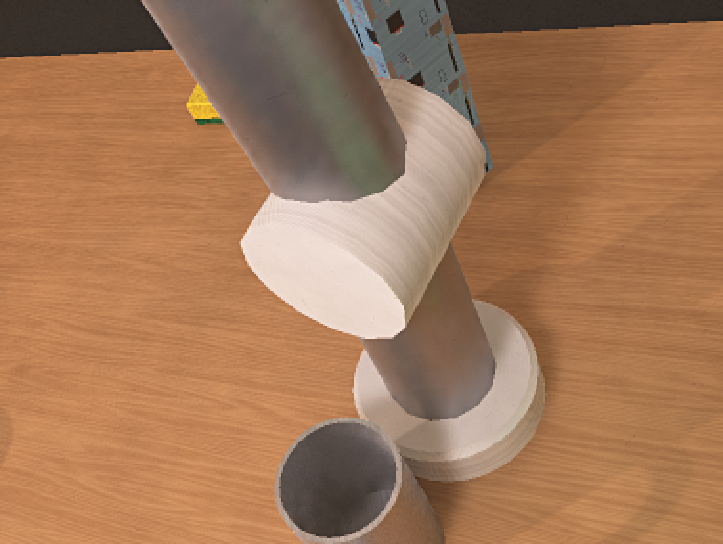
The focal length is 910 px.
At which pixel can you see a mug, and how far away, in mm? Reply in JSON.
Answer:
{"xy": [347, 497], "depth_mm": 562}

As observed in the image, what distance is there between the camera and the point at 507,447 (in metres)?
0.547

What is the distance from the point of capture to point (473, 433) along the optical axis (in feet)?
1.772

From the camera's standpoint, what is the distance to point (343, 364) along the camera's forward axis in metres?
0.640

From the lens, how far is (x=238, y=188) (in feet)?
2.570

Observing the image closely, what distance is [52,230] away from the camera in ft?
2.715

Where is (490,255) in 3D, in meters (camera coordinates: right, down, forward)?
(0.091, -0.012, 0.658)

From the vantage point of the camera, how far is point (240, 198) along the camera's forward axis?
775 millimetres

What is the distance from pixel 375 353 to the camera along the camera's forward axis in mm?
508

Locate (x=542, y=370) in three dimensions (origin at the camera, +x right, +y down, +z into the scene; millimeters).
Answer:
(113, 62, 592)

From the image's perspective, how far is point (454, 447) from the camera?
539mm

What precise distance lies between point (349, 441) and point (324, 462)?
0.069ft
